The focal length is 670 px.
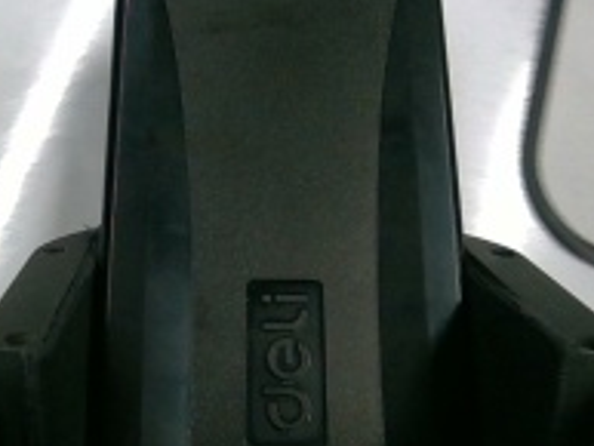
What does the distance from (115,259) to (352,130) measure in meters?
0.034

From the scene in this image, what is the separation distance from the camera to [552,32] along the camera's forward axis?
0.141m

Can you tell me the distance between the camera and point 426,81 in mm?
90

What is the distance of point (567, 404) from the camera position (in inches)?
2.62

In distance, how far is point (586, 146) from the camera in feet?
0.451

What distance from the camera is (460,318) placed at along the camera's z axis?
0.082 meters

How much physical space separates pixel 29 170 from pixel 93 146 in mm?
13

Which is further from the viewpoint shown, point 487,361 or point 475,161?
point 475,161

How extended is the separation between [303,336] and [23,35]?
8.7 cm

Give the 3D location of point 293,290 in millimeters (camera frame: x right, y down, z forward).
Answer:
(-1, 8, 80)

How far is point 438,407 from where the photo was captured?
0.257ft

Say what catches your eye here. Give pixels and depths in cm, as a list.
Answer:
- black Deli box [278, 253]: 8.1 cm

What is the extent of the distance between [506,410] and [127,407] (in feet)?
0.135

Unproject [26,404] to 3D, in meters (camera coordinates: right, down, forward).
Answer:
(-0.026, 0.017, 0.060)

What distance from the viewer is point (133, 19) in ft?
0.283

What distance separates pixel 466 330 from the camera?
0.081m

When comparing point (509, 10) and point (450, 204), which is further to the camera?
point (509, 10)
